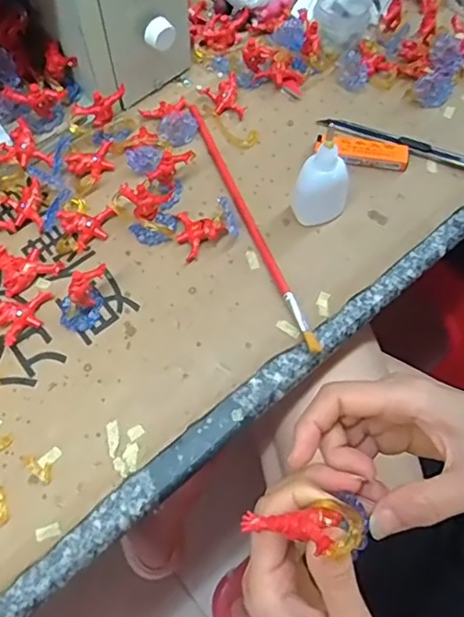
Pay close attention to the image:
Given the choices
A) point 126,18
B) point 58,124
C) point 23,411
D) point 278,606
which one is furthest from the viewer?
point 58,124

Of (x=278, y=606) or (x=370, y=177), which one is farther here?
(x=370, y=177)

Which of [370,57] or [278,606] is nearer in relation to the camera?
[278,606]

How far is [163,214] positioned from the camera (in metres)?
0.471

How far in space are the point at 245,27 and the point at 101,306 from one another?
339 mm

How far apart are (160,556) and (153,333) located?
0.595 meters

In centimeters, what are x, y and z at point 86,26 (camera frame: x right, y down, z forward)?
(-11.7, -22.8, 43.4)

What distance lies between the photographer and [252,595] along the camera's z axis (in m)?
0.287

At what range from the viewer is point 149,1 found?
0.456 metres

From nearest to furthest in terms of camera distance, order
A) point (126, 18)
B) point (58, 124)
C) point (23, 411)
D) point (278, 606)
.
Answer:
point (278, 606)
point (23, 411)
point (126, 18)
point (58, 124)

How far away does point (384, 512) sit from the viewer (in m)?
0.293

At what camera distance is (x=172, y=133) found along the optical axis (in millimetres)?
501

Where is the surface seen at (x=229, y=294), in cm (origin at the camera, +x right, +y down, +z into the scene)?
(-0.2, -1.2, 44.6)

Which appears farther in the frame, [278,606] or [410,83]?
[410,83]

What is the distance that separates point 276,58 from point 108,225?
22.3cm

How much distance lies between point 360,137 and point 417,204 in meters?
0.079

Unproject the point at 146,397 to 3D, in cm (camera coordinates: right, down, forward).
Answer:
(-6.3, 6.4, 41.3)

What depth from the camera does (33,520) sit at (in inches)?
14.88

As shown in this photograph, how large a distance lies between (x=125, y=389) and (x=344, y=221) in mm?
225

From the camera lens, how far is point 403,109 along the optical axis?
20.82 inches

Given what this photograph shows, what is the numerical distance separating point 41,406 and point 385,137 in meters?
0.370

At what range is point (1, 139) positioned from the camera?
49.2 cm

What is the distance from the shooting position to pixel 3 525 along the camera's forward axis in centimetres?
37.6
